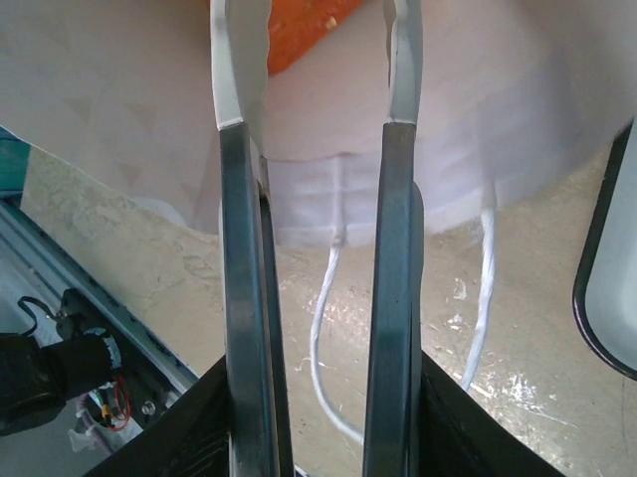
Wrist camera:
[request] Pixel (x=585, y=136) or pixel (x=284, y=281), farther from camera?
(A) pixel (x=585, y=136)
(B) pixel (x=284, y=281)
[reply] (B)
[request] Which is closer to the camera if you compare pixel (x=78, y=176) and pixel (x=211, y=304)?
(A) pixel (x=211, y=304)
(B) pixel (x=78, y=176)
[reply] (A)
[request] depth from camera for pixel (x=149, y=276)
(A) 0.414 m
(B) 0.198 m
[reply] (A)
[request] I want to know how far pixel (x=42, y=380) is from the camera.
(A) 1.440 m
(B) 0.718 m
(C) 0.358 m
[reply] (C)
